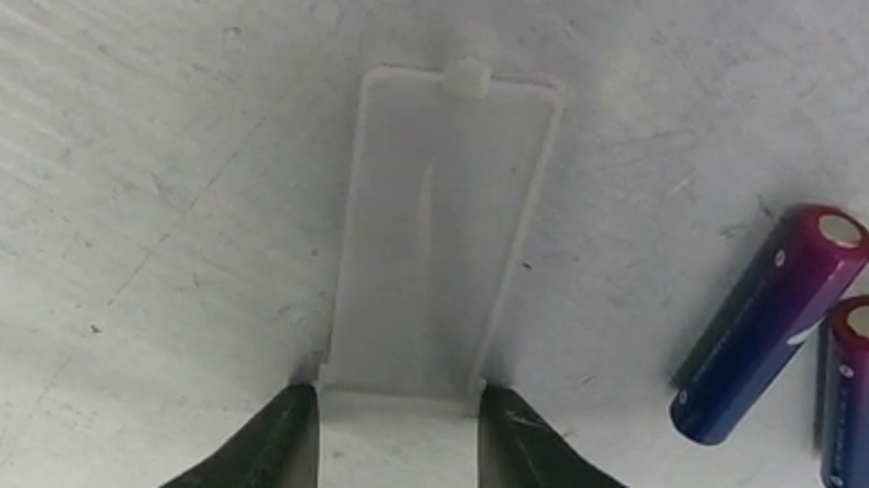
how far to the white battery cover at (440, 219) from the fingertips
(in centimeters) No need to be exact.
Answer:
Close to 4 cm.
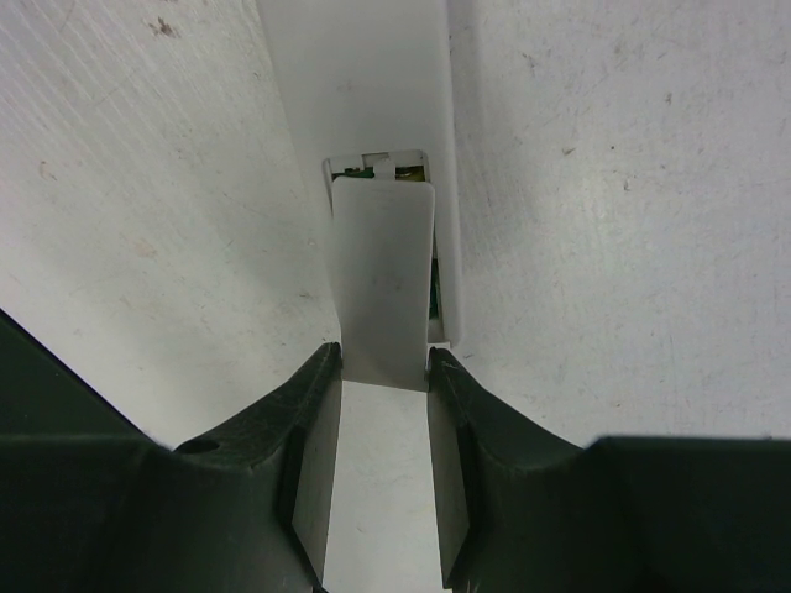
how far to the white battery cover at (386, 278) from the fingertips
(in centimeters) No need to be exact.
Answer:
Close to 3 cm.
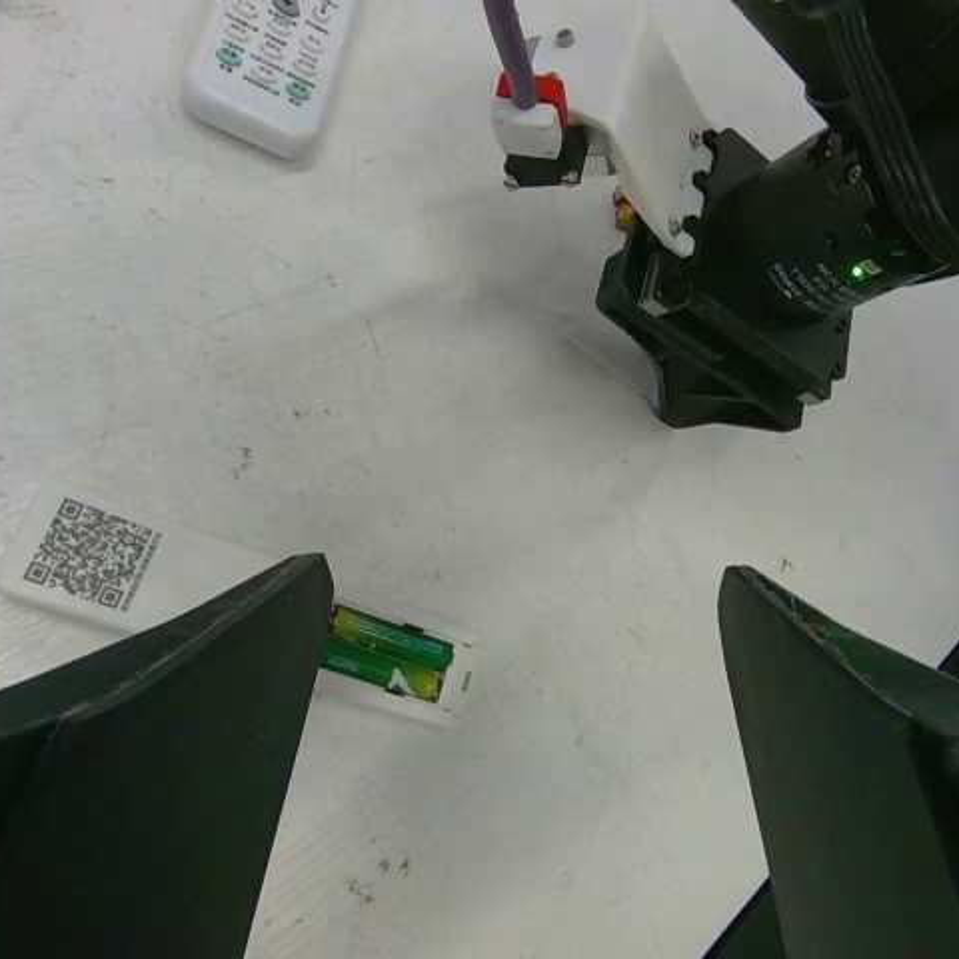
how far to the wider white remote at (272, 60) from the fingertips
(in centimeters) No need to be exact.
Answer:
Close to 24 cm.
